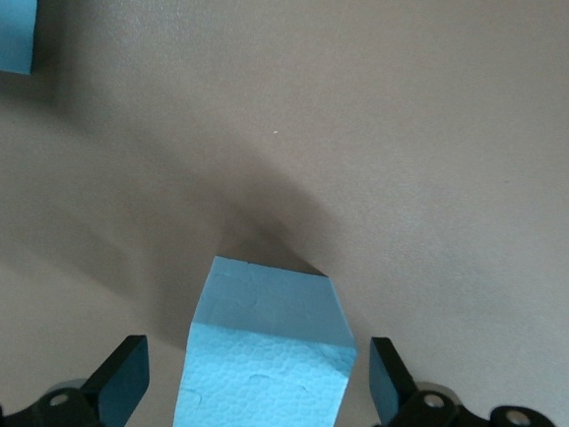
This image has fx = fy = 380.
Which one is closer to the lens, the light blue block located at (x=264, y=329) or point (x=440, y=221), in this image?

The light blue block located at (x=264, y=329).

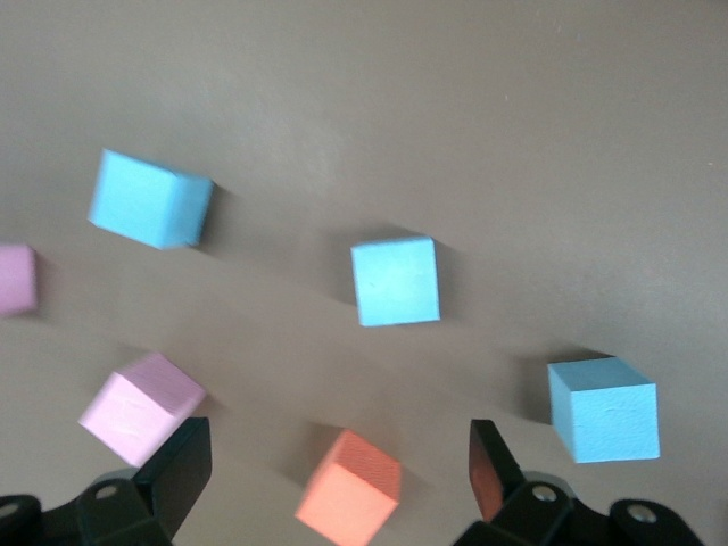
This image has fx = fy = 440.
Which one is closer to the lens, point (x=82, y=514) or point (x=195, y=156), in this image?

Point (x=82, y=514).

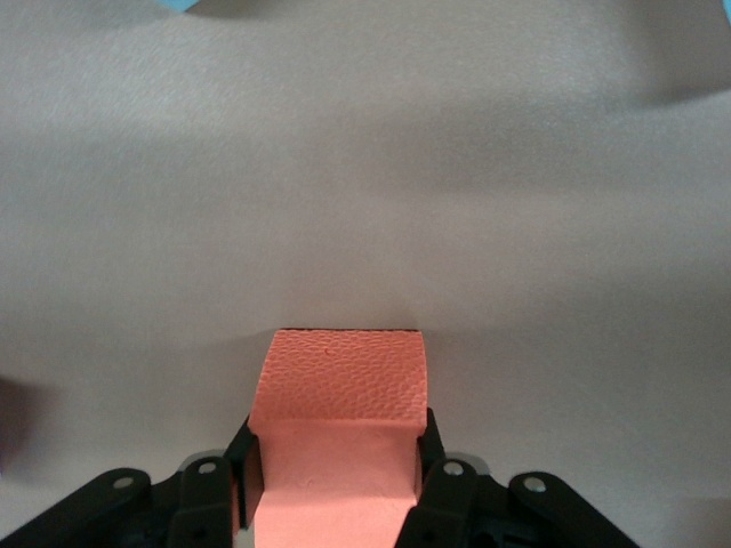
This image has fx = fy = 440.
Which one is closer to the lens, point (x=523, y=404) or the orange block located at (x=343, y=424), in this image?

The orange block located at (x=343, y=424).

